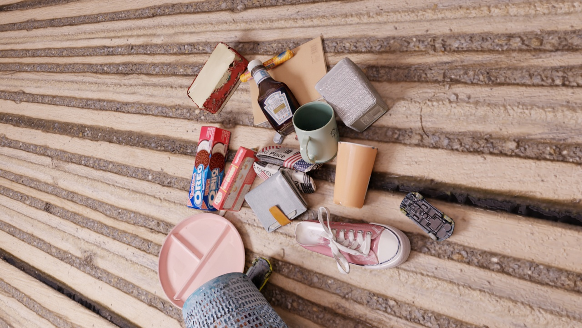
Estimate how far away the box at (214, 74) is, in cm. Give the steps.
Edge pixels: (236, 51), (198, 108)
Physical span ≈ 17.3 cm
Span in the image = √((236 - 198)² + (108 - 51)²) = 69 px
Focal length ≈ 420 px
Depth = focal length · physical span / span in the image = 420 · 17.3 / 69 = 105.3 cm
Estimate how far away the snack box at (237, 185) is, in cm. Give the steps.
Edge pixels: (253, 149), (221, 215)
Physical span ≈ 17.0 cm
Span in the image = √((253 - 221)² + (215 - 149)²) = 73 px
Depth = focal length · physical span / span in the image = 420 · 17.0 / 73 = 97.8 cm
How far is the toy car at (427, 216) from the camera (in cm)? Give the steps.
Edge pixels: (403, 198), (451, 235)
Physical span ≈ 10.8 cm
Span in the image = √((451 - 403)² + (235 - 198)²) = 61 px
Depth = focal length · physical span / span in the image = 420 · 10.8 / 61 = 74.4 cm
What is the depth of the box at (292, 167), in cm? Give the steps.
Edge pixels: (253, 164), (315, 185)
Physical span ≈ 14.5 cm
Span in the image = √((315 - 253)² + (185 - 164)²) = 65 px
Depth = focal length · physical span / span in the image = 420 · 14.5 / 65 = 93.7 cm
